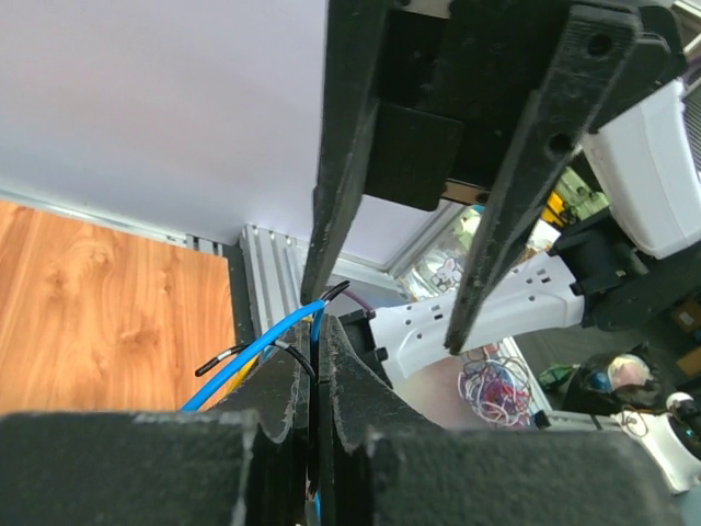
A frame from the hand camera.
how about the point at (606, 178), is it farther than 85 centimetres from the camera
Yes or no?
No
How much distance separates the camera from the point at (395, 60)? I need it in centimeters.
19.8
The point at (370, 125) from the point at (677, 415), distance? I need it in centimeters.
100.4
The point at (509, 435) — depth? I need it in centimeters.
3.4
